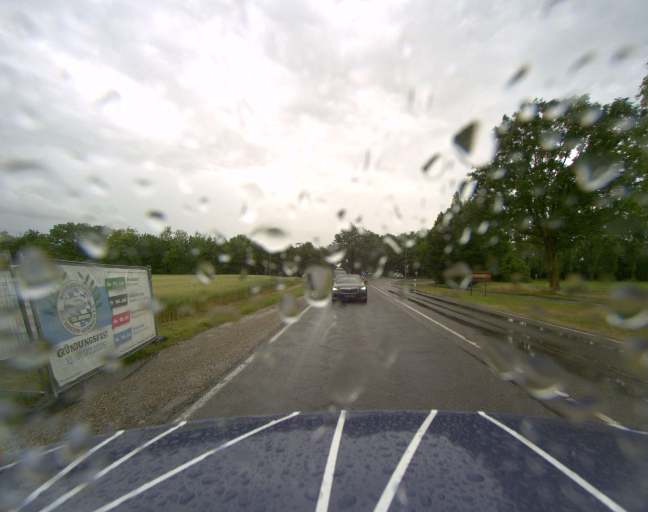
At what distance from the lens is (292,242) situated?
263ft

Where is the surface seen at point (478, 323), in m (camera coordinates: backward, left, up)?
(-8.29, -5.10, -2.22)

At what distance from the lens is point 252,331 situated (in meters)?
8.37

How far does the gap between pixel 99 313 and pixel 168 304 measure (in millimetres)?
5988

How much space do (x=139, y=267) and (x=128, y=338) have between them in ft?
289

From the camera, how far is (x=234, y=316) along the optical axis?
10.8m

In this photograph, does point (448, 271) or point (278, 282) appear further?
point (448, 271)

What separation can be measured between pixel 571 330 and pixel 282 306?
1215cm

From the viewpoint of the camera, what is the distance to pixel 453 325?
26.4ft

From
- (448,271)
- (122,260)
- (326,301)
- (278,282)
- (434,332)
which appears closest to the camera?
(434,332)

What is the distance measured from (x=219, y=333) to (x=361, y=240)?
49.4m

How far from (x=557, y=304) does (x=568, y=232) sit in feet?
17.0

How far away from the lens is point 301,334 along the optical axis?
7.29 m

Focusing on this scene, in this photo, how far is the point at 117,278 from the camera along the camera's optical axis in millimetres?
5639

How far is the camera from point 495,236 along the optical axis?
23.9m

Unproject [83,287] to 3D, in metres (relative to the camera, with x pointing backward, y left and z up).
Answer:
(-4.65, 3.90, -0.53)

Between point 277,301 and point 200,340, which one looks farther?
point 277,301

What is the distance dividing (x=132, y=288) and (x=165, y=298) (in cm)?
537

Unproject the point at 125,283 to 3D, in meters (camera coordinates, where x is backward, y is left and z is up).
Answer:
(-5.93, 4.13, -0.60)

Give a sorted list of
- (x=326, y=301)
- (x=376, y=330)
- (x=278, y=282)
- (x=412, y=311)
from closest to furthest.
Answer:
(x=376, y=330)
(x=412, y=311)
(x=326, y=301)
(x=278, y=282)

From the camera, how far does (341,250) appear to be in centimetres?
5760

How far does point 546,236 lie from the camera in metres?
19.3

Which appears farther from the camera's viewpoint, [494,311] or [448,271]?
[448,271]
